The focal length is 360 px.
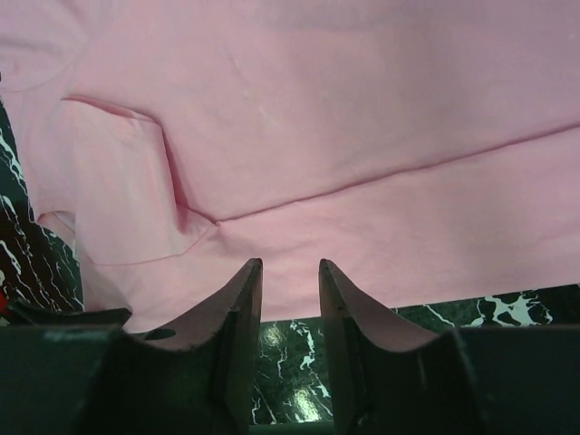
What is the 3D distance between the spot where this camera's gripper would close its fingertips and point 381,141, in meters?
0.164

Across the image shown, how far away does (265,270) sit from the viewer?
0.344 metres

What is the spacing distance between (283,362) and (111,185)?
0.264 meters

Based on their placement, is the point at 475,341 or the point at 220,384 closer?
the point at 475,341

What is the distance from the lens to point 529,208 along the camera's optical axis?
0.253 meters

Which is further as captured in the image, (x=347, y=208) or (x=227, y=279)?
(x=227, y=279)

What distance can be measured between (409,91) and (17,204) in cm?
48.1

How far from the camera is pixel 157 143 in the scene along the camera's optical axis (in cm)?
34.2

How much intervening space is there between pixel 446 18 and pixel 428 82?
4.1cm

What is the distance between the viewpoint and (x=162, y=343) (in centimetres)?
6.6

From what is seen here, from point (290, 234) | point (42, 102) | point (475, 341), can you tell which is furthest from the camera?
point (42, 102)

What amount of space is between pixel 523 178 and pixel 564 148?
30 millimetres

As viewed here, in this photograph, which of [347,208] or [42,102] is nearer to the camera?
[347,208]

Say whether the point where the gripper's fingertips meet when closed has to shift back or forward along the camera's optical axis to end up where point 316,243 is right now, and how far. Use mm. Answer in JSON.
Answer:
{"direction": "forward", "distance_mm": 169}

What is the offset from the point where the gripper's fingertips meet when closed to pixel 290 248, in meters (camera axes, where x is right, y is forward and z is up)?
(-0.001, 0.179, -0.006)

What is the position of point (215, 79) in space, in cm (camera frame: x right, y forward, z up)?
(-6.7, 30.3, 12.2)

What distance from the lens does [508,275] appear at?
0.893ft

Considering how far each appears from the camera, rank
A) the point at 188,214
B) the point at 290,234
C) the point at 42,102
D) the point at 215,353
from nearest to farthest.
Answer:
the point at 215,353 < the point at 290,234 < the point at 188,214 < the point at 42,102

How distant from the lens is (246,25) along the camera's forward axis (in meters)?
0.281

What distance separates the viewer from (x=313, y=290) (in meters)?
0.335

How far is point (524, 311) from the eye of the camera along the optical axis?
27.7 centimetres

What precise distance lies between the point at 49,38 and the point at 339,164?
0.317m

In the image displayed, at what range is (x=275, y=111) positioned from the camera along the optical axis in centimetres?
29.4

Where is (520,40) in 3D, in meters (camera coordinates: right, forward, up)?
(0.146, 0.225, 0.116)

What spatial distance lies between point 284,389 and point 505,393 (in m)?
0.399

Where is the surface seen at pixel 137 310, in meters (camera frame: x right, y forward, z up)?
(-0.186, 0.420, -0.106)

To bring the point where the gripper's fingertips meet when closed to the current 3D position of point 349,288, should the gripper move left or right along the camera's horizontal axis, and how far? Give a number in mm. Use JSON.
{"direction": "right", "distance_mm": 19}
